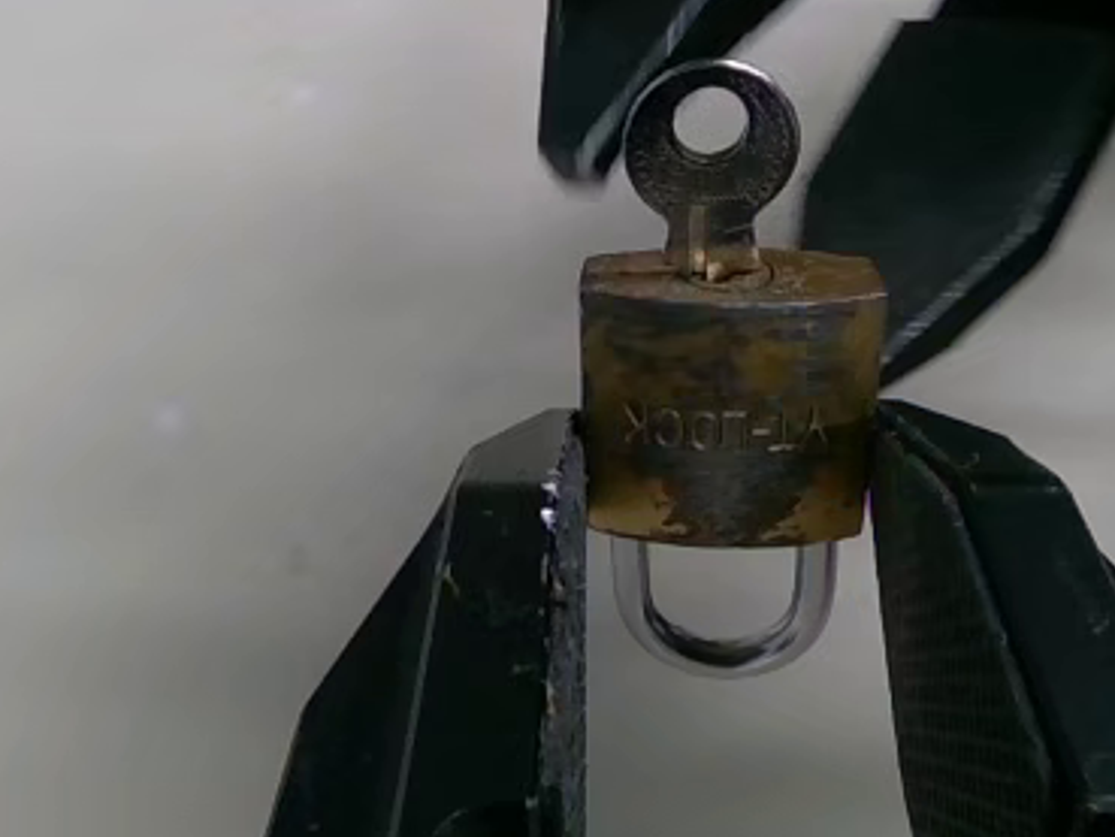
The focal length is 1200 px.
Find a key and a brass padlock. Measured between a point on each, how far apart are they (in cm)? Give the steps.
Key: pixel (708, 161), depth ≈ 9.4 cm
Brass padlock: pixel (729, 391), depth ≈ 9.3 cm
Offset across the image ≈ 1.8 cm
Depth offset = 9.4 - 9.3 = 0.1 cm
Distance = √(offset across the image² + depth offset²) = √(1.8² + 0.1²) = 1.8 cm
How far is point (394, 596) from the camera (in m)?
0.071
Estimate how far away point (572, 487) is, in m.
0.088
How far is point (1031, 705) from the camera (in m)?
0.063
